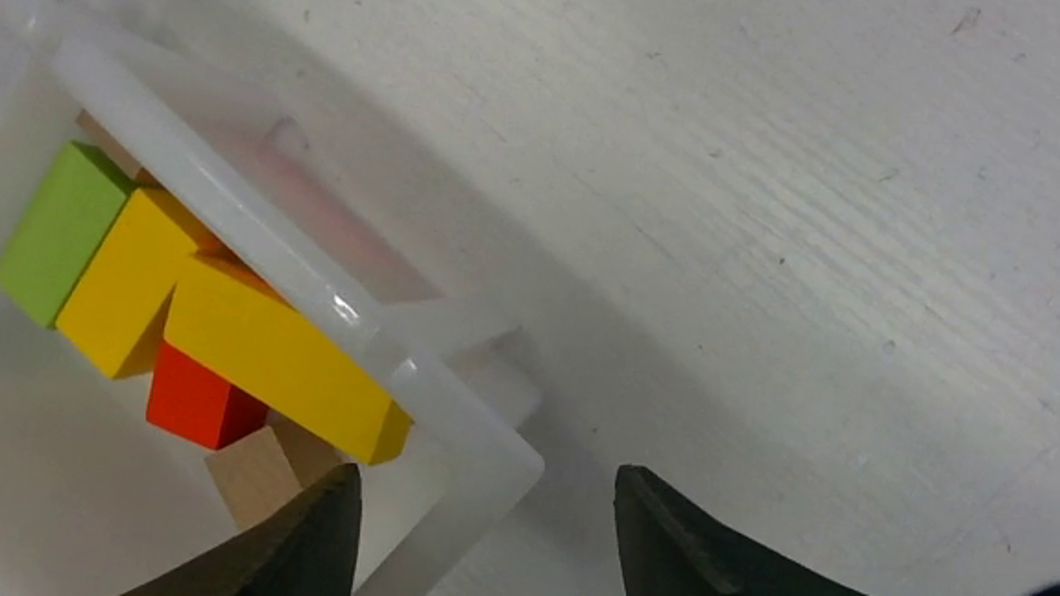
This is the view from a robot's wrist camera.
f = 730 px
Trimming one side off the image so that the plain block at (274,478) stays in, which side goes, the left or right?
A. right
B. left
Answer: A
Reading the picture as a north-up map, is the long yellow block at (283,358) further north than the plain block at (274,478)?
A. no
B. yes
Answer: B
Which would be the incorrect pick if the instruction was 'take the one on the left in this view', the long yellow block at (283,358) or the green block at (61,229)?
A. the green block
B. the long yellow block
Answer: B
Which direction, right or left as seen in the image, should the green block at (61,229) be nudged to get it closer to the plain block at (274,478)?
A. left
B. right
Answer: B
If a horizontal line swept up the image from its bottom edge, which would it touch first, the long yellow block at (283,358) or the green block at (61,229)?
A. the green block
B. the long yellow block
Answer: B
